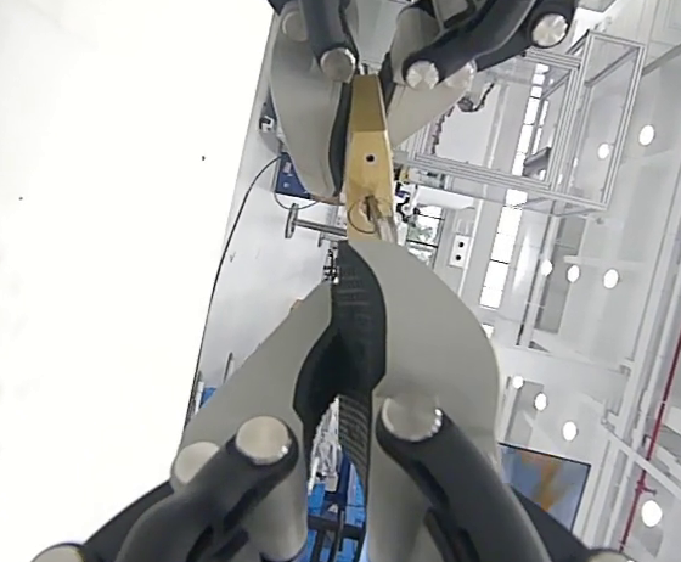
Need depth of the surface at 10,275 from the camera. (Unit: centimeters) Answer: The surface at 10,275 sits about 23.3 centimeters away.
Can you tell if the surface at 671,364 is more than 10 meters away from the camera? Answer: No
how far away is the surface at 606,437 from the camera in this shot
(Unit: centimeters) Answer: Maybe 742.4 centimeters.
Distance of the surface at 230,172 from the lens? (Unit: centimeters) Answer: Depth: 50.1 centimeters.
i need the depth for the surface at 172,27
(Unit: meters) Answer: 0.322 meters, roughly.
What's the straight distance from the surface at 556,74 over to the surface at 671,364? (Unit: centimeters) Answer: 477.9 centimeters
